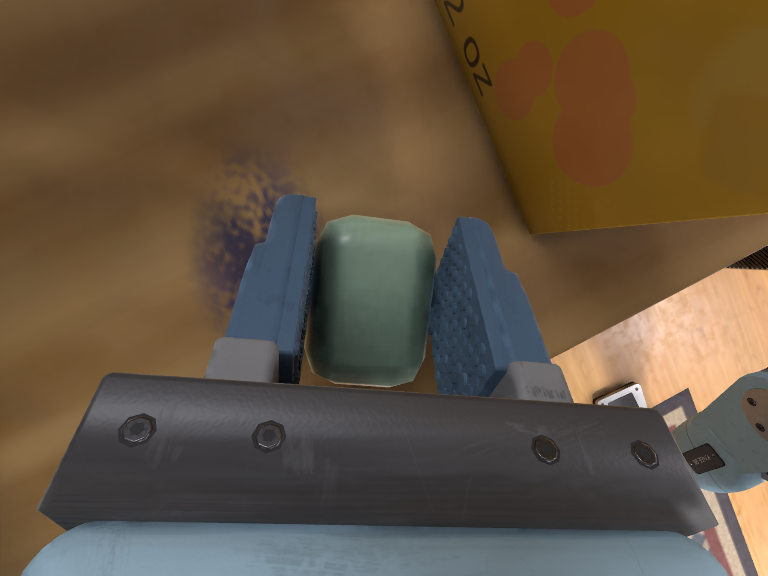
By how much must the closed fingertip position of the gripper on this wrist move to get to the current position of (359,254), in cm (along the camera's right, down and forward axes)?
(-0.5, 0.1, -0.9)

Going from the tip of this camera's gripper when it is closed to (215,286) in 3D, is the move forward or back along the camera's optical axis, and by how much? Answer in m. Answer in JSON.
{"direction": "forward", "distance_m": 0.038}

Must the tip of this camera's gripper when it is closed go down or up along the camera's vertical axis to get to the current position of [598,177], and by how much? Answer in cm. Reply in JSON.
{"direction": "up", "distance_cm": 2.4}

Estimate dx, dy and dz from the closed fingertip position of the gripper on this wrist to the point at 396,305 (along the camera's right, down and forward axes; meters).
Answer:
(0.006, 0.016, -0.006)

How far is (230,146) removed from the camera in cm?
16.5

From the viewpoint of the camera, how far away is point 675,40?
0.087 meters

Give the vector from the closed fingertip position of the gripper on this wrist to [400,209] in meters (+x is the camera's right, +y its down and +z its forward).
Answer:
(0.009, -0.023, 0.046)

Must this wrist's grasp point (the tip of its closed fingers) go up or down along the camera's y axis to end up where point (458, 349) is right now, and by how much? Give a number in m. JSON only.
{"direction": "down", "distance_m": 0.026}

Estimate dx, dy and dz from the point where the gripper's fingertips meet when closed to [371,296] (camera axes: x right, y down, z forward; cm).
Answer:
(-0.2, 1.3, -0.7)

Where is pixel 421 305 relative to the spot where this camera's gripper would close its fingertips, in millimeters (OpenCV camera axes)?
(14, 16, -3)

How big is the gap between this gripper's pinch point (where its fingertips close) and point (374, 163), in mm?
60

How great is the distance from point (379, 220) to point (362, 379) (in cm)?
5.0

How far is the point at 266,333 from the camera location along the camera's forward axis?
0.079 metres

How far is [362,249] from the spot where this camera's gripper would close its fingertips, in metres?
0.010

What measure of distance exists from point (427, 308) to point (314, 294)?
1.39 inches

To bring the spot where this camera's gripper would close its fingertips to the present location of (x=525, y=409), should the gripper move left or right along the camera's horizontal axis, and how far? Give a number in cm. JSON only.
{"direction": "right", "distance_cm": 2.6}

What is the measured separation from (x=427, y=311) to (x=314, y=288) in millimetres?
36

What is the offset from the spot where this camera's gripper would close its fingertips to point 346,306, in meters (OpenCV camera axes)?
(-0.009, 0.016, -0.008)

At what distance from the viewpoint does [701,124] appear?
90 millimetres

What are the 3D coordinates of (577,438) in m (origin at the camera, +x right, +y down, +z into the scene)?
(0.032, 0.025, 0.069)
